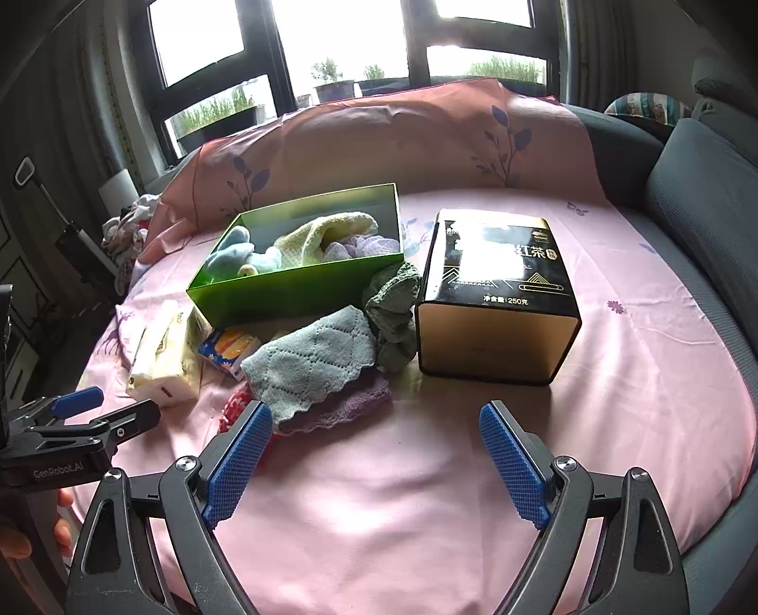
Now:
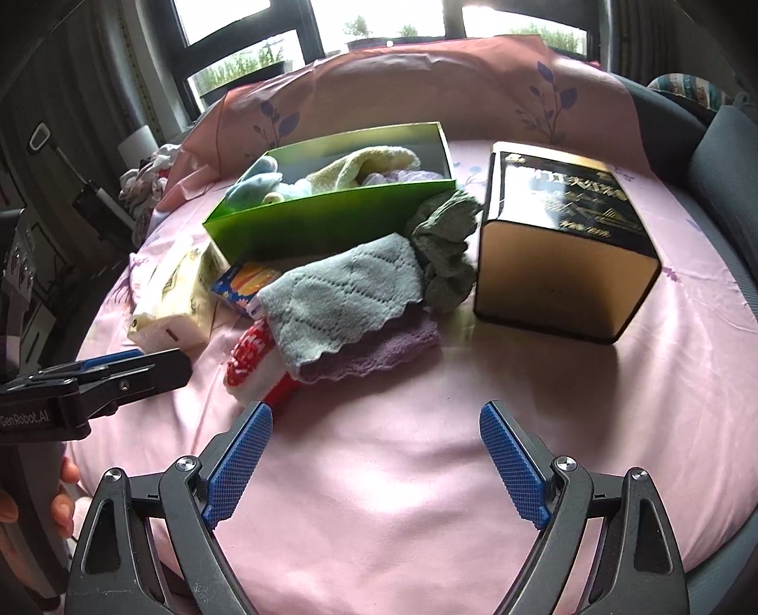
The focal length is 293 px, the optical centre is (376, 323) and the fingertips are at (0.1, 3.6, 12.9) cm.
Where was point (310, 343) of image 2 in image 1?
[285, 404]
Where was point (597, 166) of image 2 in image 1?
[534, 223]
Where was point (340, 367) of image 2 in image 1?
[311, 421]
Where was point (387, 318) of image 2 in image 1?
[346, 381]
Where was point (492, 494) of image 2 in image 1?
[439, 517]
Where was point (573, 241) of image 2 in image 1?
[495, 313]
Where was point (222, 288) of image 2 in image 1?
[208, 351]
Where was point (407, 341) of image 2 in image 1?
[363, 398]
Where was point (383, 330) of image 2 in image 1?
[343, 391]
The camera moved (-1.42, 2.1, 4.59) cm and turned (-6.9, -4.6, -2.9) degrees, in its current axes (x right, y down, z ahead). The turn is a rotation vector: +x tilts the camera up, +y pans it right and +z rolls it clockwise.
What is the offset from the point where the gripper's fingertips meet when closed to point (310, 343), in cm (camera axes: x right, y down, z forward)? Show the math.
Same point in image 1: (285, 404)
Lens distortion: too large to triangulate
Depth ≈ 17.4 cm
Right of the camera = (x - centre x) * depth / focal length = (310 - 376) * 17.4 / 293 = -3.9 cm
Down from the camera = (y - centre y) * depth / focal length = (343 - 323) * 17.4 / 293 = 1.2 cm
Offset = (right, down, depth) - fingertips = (-3.9, 1.2, 17.4) - (0.1, 3.6, 12.9) = (-4.0, -2.4, 4.5) cm
Between the fingers? no
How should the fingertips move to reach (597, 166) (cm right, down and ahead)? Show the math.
Same point in image 1: (534, 223)
Lens distortion: too large to triangulate
Depth ≈ 17.5 cm
Right of the camera ≈ 19.5 cm
Down from the camera ≈ -14.0 cm
Offset = (right, down, depth) - fingertips = (19.5, -14.0, 17.5) - (0.1, 3.6, 12.9) = (19.4, -17.6, 4.6) cm
Between the fingers? no
